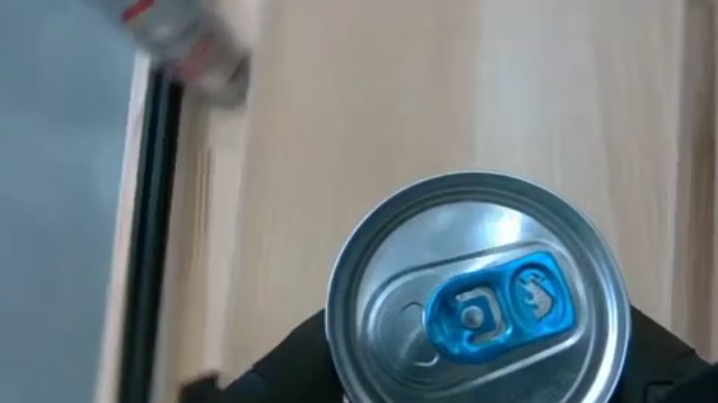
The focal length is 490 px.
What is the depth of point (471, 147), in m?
0.22
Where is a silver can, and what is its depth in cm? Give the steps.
Position in the image: (477, 318)
Edges: (326, 322), (629, 322)
Span in pixels = 629 − 326 = 303 px
True span ≈ 4.8 cm
Depth = focal length × true span / span in pixels = 490 × 4.8 / 303 = 7.8 cm
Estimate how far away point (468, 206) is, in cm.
8.7
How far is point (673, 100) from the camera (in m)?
0.21
